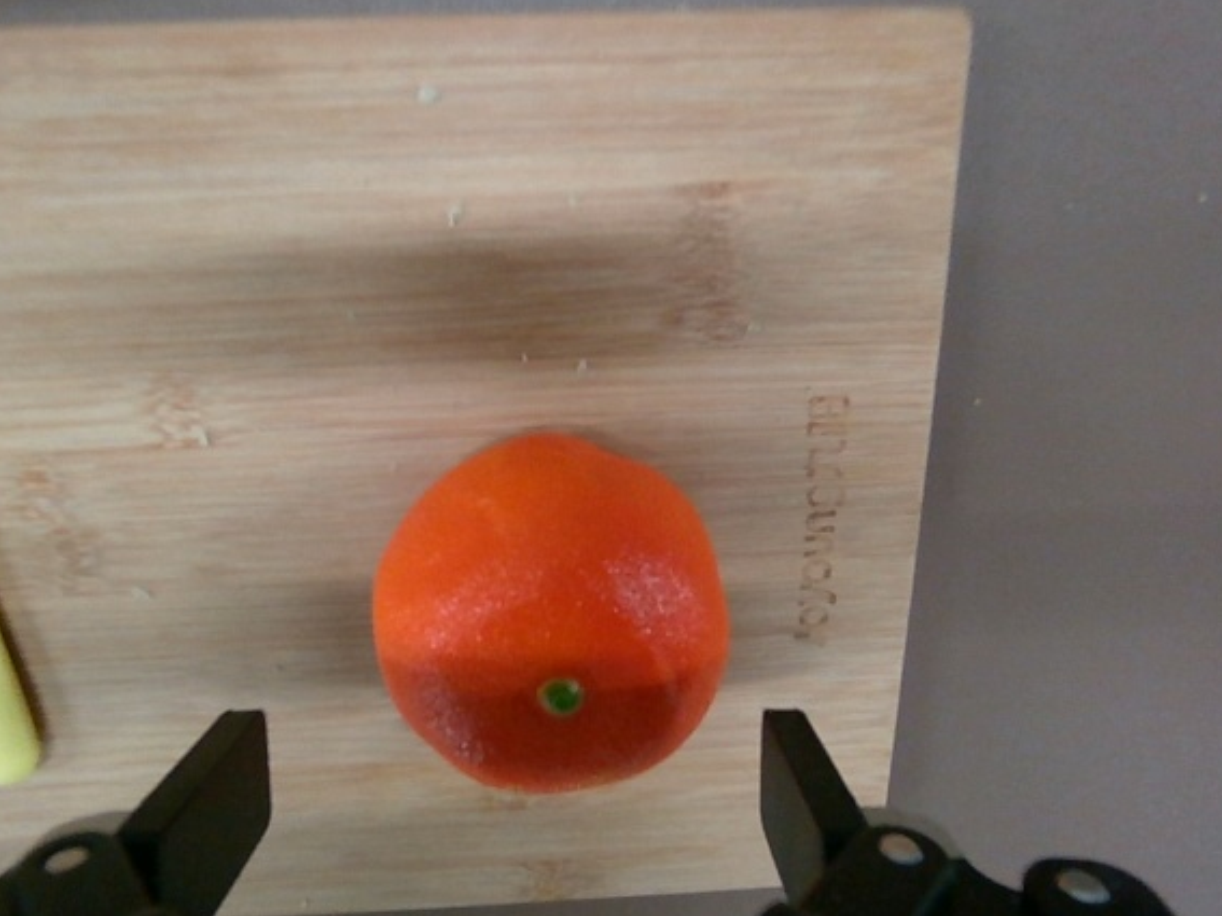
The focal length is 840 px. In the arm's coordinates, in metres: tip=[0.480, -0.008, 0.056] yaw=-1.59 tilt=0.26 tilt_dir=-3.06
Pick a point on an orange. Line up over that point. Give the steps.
Orange: pixel (550, 619)
Going straight down, the gripper lands at: (516, 728)
Offset right in the image ~ 0.006 m
Offset up in the image ~ 0.028 m
Image right, in the arm's axes = (cos(yaw), sin(yaw)) = (cos(-1.59), sin(-1.59)) = (-0.019, -1.000)
Image up, in the arm's axes = (-sin(yaw), cos(yaw)) = (1.000, -0.019)
Move = offset right * image right + offset up * image up = 0.006 * (-0.019, -1.000) + 0.028 * (1.000, -0.019) = (0.028, -0.007) m
Goal = tip + move = (0.480, -0.008) + (0.028, -0.007) = (0.508, -0.015) m
Distance to move = sqrt(0.028**2 + (-0.007)**2) = 0.029 m
Lined up before the move (within 0.02 m)? 0.029 >= 0.02, so no
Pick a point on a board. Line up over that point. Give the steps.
Board: pixel (233, 274)
Going straight down, the gripper lands at: (516, 728)
Offset right in the image ~ -0.061 m
Offset up in the image ~ 0.082 m
Image right, in the arm's axes = (cos(yaw), sin(yaw)) = (cos(-1.59), sin(-1.59)) = (-0.019, -1.000)
Image up, in the arm's axes = (-sin(yaw), cos(yaw)) = (1.000, -0.019)
Move = offset right * image right + offset up * image up = -0.061 * (-0.019, -1.000) + 0.082 * (1.000, -0.019) = (0.083, 0.059) m
Goal = tip + move = (0.480, -0.008) + (0.083, 0.059) = (0.563, 0.051) m
Distance to move = sqrt(0.083**2 + 0.059**2) = 0.102 m
Lined up before the move (within 0.02 m)? 0.102 >= 0.02, so no
